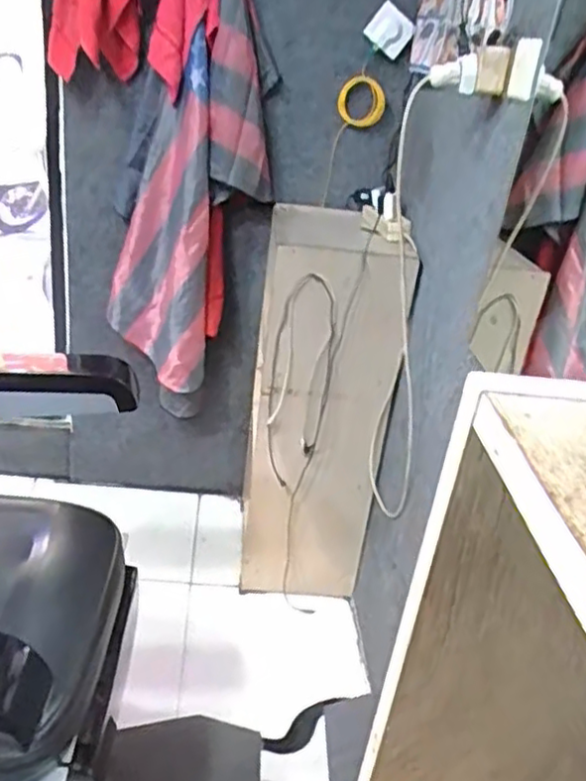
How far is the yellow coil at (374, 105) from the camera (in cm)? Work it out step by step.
Opposite edges: (361, 74), (361, 129)
Physical size ≈ 13.4 cm
Apparent size = 129 − 74 = 55 px
Focal length ≈ 690 px
Distance = focal length × physical size ÷ apparent size = 690 × 13.4 ÷ 55 = 168.1 cm
